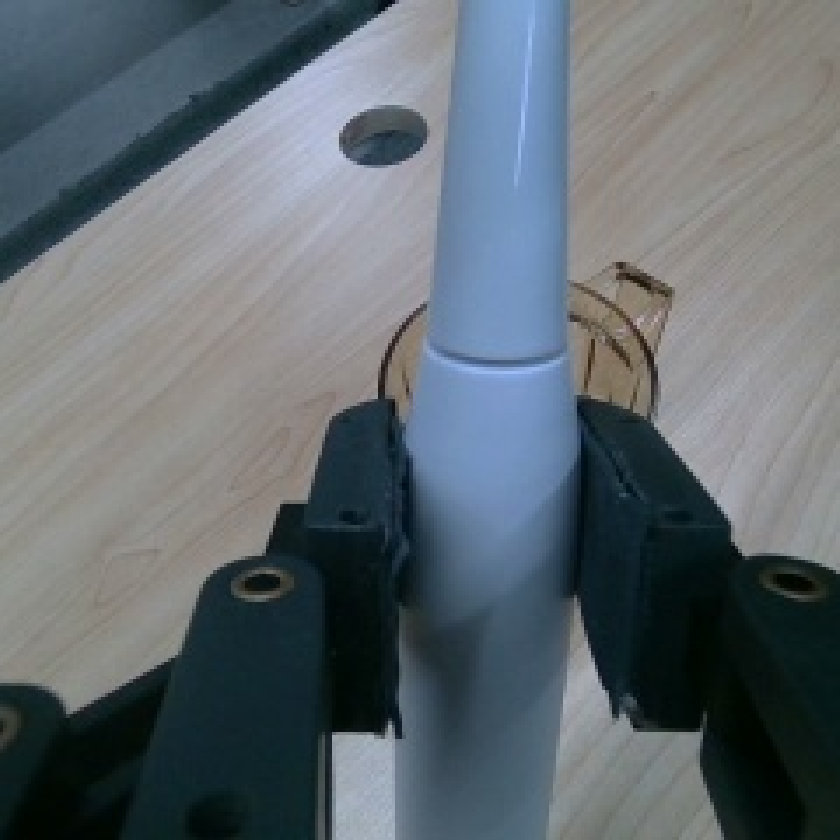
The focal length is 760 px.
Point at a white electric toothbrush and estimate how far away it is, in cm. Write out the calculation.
Pixel: (491, 428)
Edge pixels: (411, 417), (575, 422)
Apparent size = sqrt((575 - 411)^2 + (422 - 417)^2) = 164 px
Physical size: about 2.0 cm
Depth = focal length * physical size / apparent size = 760 * 2.0 / 164 = 9.3 cm
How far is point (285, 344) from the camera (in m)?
0.35
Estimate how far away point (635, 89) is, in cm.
41.5
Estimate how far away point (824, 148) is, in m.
0.38
